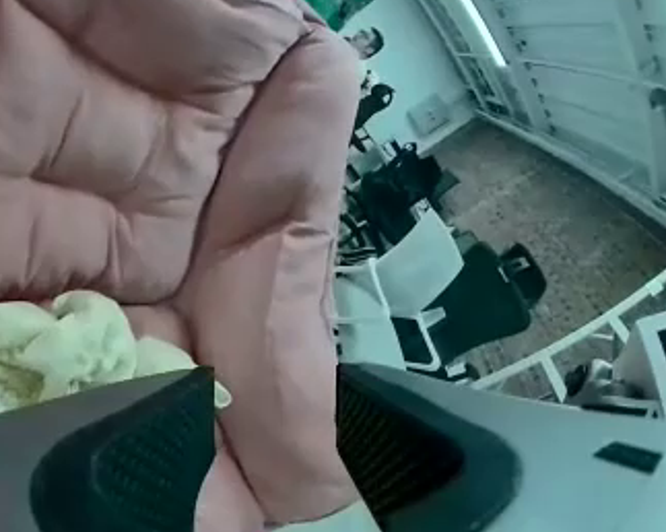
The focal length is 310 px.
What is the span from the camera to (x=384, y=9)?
145.47 inches

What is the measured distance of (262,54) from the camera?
0.338 m

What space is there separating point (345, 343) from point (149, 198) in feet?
3.134

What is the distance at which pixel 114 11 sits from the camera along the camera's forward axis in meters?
0.182

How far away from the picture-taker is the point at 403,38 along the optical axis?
3.977 m

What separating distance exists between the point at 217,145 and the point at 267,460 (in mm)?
418

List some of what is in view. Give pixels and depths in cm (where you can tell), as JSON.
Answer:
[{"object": "cloth", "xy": [36, 355]}, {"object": "seat", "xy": [89, 83], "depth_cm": 22.0}]

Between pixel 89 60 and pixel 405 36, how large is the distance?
5125 mm

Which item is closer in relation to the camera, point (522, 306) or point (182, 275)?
point (182, 275)

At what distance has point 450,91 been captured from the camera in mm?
4392

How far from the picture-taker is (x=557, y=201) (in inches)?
113.34

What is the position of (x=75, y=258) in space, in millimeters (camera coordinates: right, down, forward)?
(-283, 2, 278)

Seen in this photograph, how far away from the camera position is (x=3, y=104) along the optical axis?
151 mm

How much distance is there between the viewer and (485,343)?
4.883 ft

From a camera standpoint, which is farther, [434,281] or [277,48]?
[434,281]

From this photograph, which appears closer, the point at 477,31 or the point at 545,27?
the point at 545,27

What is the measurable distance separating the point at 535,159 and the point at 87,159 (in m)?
4.301

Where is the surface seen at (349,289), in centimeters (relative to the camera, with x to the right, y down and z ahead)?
(7.0, 10.0, 132.7)
